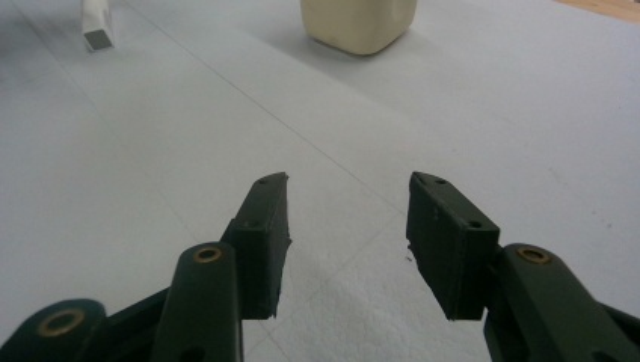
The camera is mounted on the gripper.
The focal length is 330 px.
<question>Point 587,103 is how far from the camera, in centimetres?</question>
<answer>around 23.0 centimetres</answer>
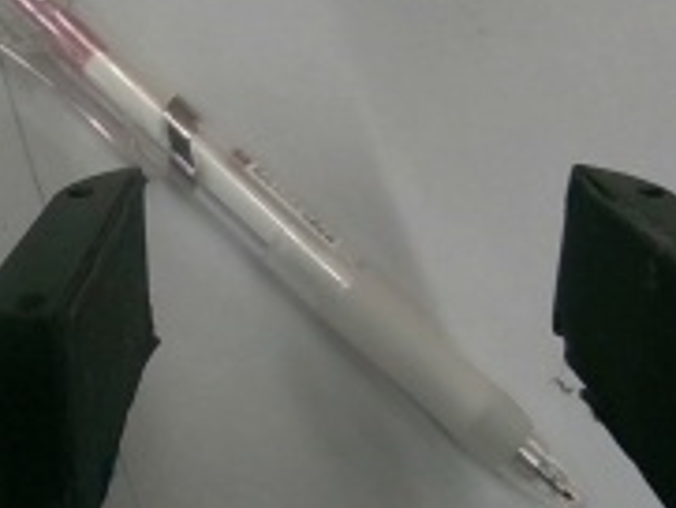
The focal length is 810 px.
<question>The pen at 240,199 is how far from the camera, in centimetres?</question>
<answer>around 14.5 centimetres</answer>
